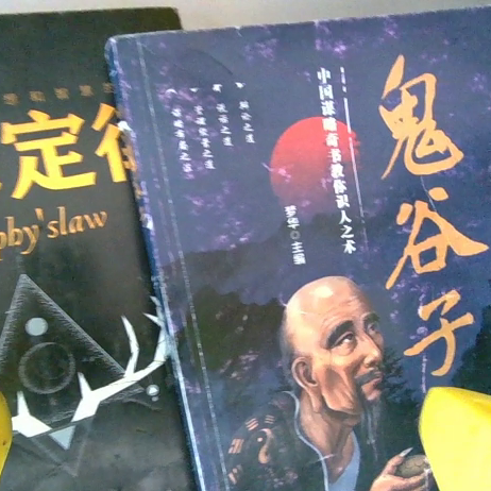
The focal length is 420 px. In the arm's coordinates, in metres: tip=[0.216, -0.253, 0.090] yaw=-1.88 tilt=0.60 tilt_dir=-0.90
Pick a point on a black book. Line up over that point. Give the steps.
Black book: at (16, 214)
Going straight down, the gripper lands at: (156, 359)
Gap right in the picture ≈ -0.046 m
Gap up in the picture ≈ 0.051 m
Picture right, in the arm's axes = (cos(yaw), sin(yaw)) = (cos(-1.88), sin(-1.88)) = (-0.304, -0.953)
Picture up, in the arm's axes = (-sin(yaw), cos(yaw)) = (0.953, -0.304)
Move = gap right × picture right + gap up × picture up = -0.046 × (-0.304, -0.953) + 0.051 × (0.953, -0.304) = (0.063, 0.028) m
New position = tip + move = (0.216, -0.253) + (0.063, 0.028) = (0.279, -0.225) m
Length of the move = √(0.063² + 0.028²) = 0.069 m
Lined up before moving (within 0.02 m)? 0.069 ≥ 0.02, so no
